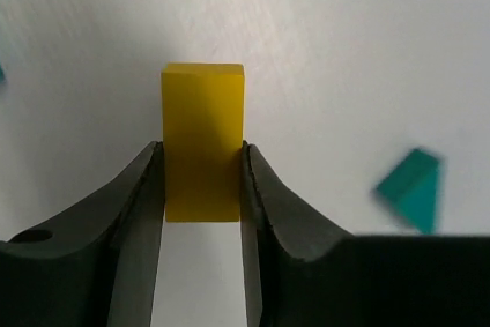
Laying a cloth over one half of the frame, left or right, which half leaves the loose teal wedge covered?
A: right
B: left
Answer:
A
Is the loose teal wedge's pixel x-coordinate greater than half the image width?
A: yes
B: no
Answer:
A
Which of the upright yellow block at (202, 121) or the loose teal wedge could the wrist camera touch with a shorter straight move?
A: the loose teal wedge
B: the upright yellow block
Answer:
B
